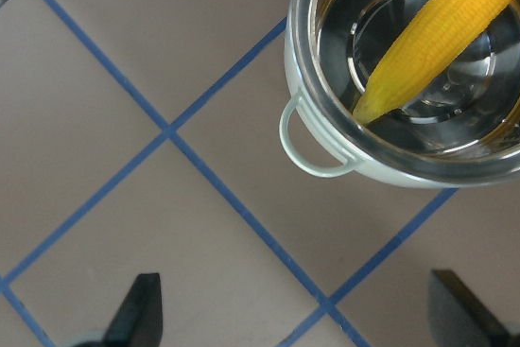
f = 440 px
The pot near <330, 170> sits 17.2 centimetres from the gripper's fingertips.
